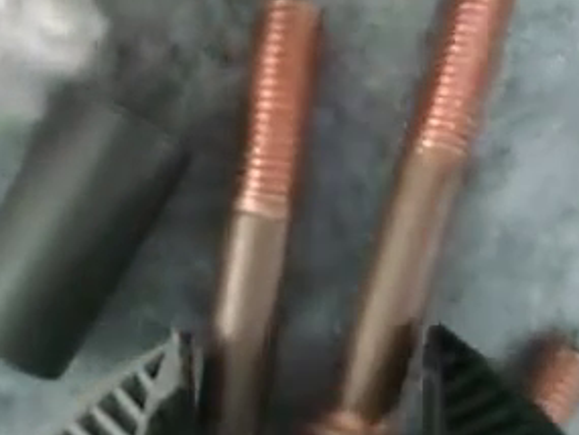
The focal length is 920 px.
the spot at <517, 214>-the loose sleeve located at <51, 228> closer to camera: loose sleeve located at <51, 228>
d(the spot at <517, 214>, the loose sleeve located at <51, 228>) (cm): 7
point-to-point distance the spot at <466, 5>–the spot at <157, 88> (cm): 4
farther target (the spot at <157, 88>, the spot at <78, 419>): spot at <157, 88>
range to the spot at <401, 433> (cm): 13
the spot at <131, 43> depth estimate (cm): 13
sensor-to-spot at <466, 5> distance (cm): 13
